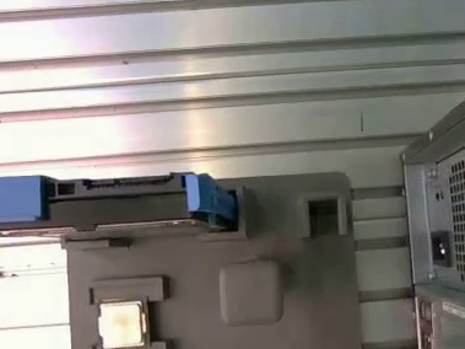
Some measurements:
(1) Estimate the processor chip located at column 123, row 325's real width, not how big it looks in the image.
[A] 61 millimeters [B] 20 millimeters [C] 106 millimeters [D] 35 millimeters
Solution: D
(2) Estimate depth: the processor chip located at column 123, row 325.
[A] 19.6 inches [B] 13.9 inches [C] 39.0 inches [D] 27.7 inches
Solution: B
